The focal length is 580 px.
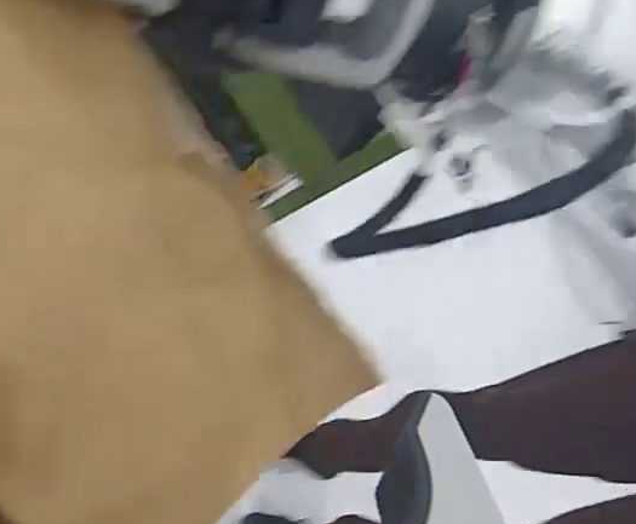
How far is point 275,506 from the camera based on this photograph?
1149 millimetres

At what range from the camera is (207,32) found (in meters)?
0.162

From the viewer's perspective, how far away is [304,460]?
1203 mm

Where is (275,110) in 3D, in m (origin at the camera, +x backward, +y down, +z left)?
(-0.834, -0.200, 0.058)

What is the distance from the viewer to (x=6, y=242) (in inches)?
5.90

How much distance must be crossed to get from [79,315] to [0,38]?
0.258ft

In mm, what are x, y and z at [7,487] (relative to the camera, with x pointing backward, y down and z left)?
(-144, 64, 86)

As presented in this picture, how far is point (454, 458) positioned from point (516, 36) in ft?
0.490

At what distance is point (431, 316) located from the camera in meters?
1.795

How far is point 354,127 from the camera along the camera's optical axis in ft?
2.711

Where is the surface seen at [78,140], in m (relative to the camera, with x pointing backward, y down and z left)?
(-0.164, -0.037, 0.067)

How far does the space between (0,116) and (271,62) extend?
2.99 inches

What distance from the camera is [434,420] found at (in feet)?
0.382

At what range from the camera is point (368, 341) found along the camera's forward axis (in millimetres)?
1561

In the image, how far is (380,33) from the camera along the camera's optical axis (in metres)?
0.182

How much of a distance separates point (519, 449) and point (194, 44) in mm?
873
